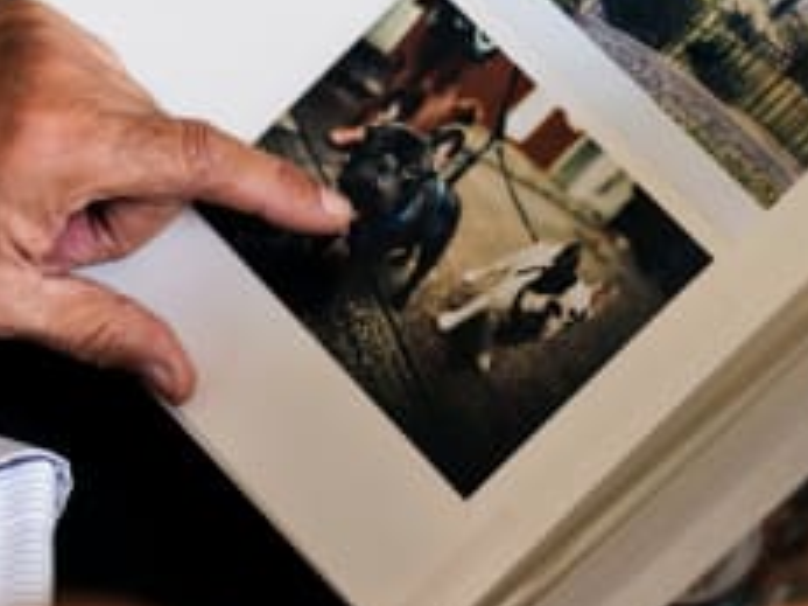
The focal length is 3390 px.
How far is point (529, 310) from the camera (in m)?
0.997
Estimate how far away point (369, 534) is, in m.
1.001
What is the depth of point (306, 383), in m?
1.015
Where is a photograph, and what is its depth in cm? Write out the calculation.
Pixel: (463, 239)
Edges: (358, 40), (550, 415)
Apparent span = sqrt((550 - 358)^2 + (415 - 40)^2) = 421 px
True span: about 12.5 cm
Depth = focal length * true span / apparent span = 3390 * 12.5 / 421 = 100.7 cm
